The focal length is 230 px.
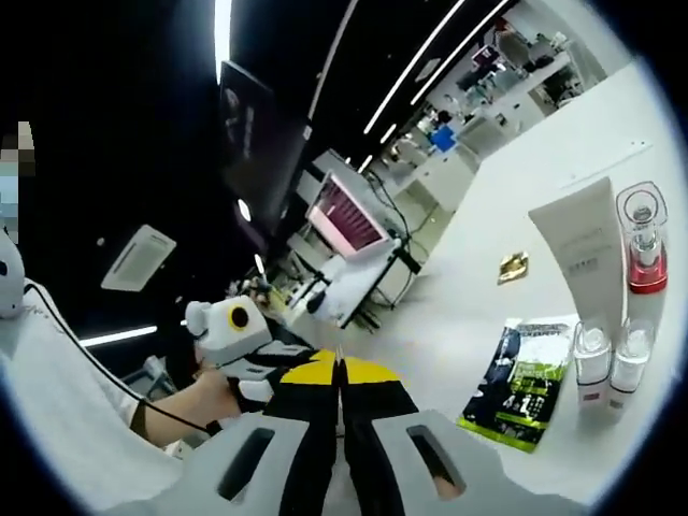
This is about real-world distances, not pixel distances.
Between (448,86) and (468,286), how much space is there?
561.4 centimetres

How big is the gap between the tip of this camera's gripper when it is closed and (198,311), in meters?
0.19

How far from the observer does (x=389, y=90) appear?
13.115 ft

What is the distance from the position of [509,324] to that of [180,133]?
2.76 m

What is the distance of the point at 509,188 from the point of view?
1.670 ft

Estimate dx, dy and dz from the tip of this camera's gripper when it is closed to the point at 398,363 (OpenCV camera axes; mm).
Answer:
(103, 151, 277)

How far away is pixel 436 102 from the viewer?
4183 mm

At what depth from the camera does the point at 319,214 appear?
75.7cm

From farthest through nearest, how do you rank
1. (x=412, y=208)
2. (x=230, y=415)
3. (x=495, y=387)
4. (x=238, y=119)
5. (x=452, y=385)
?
1. (x=412, y=208)
2. (x=238, y=119)
3. (x=452, y=385)
4. (x=230, y=415)
5. (x=495, y=387)

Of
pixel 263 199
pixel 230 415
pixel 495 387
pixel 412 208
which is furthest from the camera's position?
pixel 412 208

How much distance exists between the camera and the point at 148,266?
2.17 m

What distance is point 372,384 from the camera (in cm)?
7.9

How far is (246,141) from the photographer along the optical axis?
55.2 cm

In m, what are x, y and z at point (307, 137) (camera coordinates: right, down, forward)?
(-0.063, -0.241, 0.401)

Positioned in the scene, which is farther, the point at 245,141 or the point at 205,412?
the point at 245,141

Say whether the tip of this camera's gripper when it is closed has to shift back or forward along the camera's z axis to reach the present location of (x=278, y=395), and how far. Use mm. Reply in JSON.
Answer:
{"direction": "back", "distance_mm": 56}

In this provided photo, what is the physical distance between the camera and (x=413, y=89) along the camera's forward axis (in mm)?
4185

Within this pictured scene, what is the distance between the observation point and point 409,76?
376.3 centimetres

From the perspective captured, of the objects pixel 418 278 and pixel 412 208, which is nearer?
pixel 418 278

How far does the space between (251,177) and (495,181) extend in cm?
85.2

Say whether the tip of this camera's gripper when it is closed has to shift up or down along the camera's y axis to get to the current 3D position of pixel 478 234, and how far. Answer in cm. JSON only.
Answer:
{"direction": "up", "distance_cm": 11.8}

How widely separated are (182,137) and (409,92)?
500.4cm

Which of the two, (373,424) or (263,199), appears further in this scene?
(263,199)

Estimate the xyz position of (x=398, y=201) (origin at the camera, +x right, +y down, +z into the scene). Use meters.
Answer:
(0.948, -0.941, 3.558)

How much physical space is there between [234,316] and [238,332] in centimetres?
1.8

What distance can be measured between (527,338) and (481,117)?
1918 mm

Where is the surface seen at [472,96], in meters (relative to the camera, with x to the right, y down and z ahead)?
(2.818, -3.474, 3.299)
